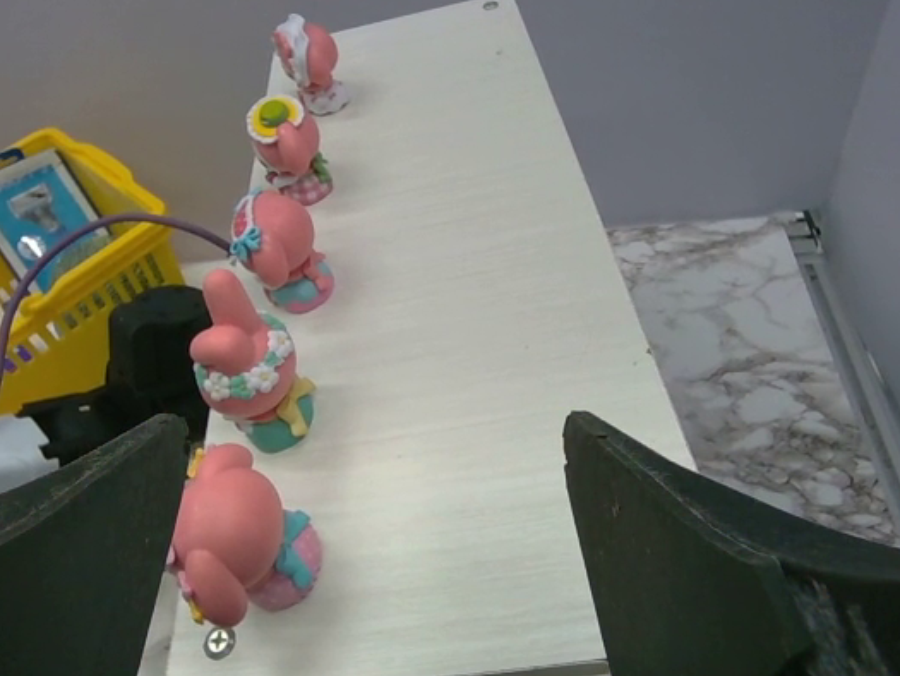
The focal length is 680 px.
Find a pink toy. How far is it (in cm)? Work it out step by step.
Pixel: (304, 45)
Opposite edges: (286, 75), (336, 53)
Apparent size = √((336 - 286)² + (75 - 53)²) = 55 px
Physical size ≈ 3.6 cm
Distance = focal length · physical size / apparent size = 680 · 3.6 / 55 = 44.5 cm
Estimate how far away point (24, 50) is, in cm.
76.2
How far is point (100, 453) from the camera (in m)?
0.117
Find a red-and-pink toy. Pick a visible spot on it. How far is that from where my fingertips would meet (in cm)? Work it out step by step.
Where the fingertips would meet: pixel (371, 431), depth ≈ 14.9 cm
Red-and-pink toy: pixel (244, 551), depth ≈ 21.0 cm
Forward = object depth - fingertip depth = 21.0 - 14.9 = 6.1 cm
Right of the fingertips ≈ -4.2 cm
Down from the fingertips ≈ 4.6 cm
Straight-line distance = √(forward² + right² + down²) = √(6.1² + (-4.2)² + 4.6²) = 8.7 cm
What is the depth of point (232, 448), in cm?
23.3
